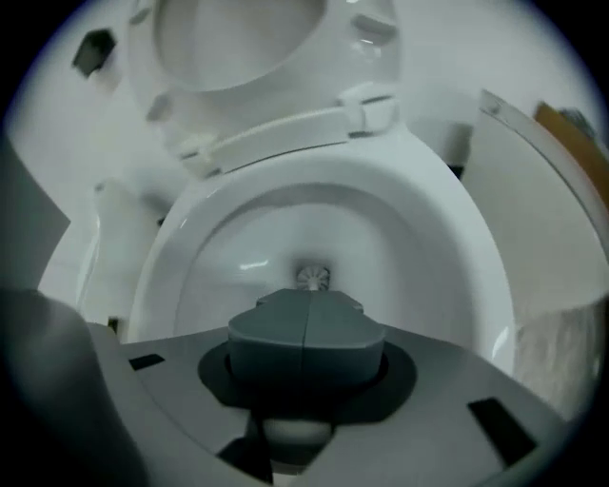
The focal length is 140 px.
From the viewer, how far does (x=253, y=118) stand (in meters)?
0.133

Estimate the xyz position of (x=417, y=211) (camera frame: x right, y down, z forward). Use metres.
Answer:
(0.097, -0.030, 0.106)

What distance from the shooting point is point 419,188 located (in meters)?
0.102

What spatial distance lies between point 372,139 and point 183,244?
0.268 m

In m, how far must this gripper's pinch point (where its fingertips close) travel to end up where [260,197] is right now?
0.162

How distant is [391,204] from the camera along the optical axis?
0.133m

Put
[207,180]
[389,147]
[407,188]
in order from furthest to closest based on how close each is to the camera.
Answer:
[207,180] > [389,147] > [407,188]

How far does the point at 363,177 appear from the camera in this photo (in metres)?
0.139

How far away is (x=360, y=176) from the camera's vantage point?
0.140m

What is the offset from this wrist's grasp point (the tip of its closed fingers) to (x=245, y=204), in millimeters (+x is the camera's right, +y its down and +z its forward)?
(-83, -112, 88)

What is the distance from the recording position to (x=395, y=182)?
11.6cm

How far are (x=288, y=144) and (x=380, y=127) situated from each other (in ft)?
0.375

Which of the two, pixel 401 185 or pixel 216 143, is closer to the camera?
pixel 401 185

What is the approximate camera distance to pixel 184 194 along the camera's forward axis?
0.600 ft

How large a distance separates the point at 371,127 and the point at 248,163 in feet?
0.518

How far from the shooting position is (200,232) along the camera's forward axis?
0.542ft

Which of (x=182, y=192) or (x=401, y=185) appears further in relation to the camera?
(x=182, y=192)

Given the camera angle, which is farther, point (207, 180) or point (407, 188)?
point (207, 180)

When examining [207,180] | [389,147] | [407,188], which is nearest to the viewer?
[407,188]

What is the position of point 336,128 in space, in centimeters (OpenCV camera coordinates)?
(3.3, -13.0, 13.3)

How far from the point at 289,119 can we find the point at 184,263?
0.699 feet

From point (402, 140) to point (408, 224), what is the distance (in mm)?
116

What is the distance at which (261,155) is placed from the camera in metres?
0.156

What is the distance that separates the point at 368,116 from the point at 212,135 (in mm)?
197

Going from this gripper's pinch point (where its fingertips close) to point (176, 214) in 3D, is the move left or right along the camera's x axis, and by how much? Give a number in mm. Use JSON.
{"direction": "left", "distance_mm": 177}

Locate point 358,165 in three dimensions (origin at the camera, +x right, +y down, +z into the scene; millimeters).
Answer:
(54, -83, 134)
